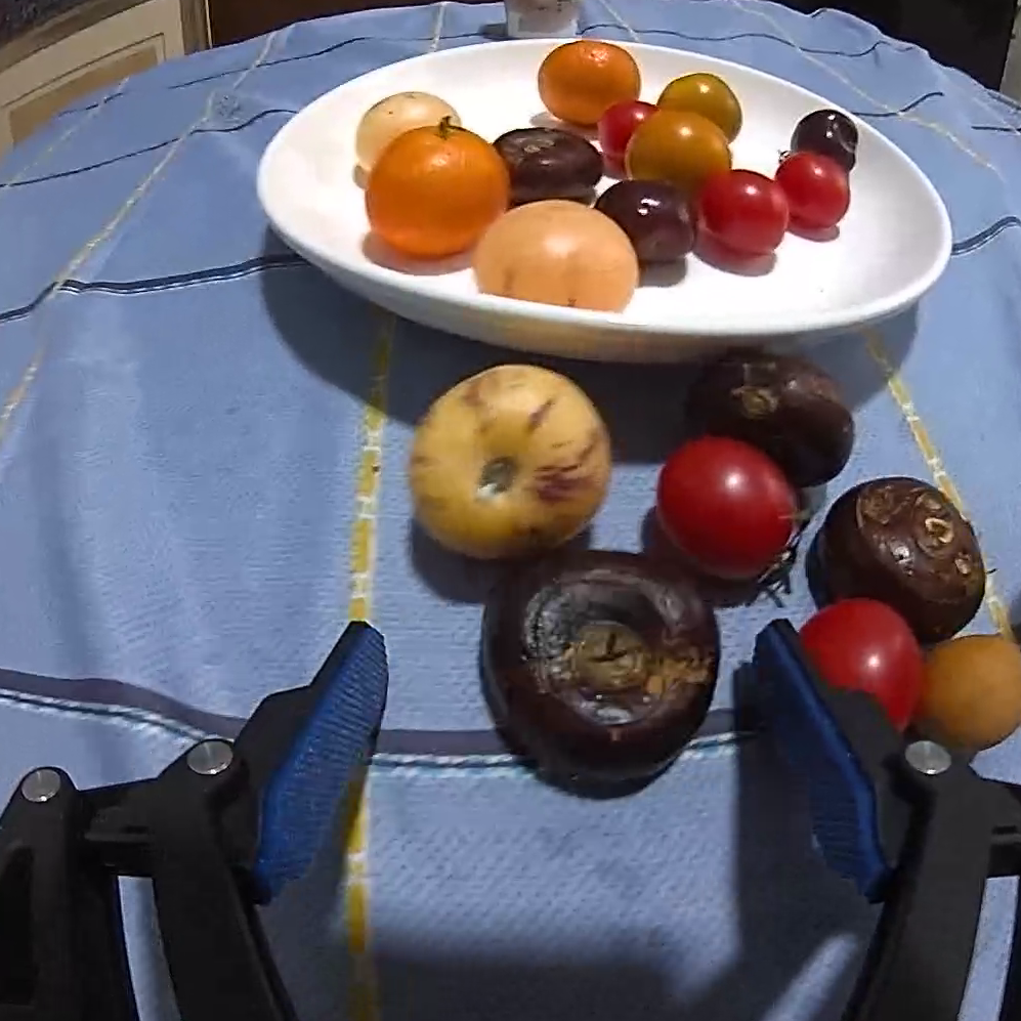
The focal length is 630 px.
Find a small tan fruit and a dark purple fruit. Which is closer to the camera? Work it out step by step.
Small tan fruit: pixel (512, 452), depth ≈ 11.6 cm
Dark purple fruit: pixel (654, 211), depth ≈ 17.4 cm
Depths: 11.6 < 17.4
Closer to the camera: small tan fruit
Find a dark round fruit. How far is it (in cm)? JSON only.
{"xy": [773, 401], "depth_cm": 12.7}
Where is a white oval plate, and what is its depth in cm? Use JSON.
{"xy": [893, 244], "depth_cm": 19.7}
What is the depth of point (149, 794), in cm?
6.1
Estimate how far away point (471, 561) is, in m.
0.14
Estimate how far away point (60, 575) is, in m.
0.12
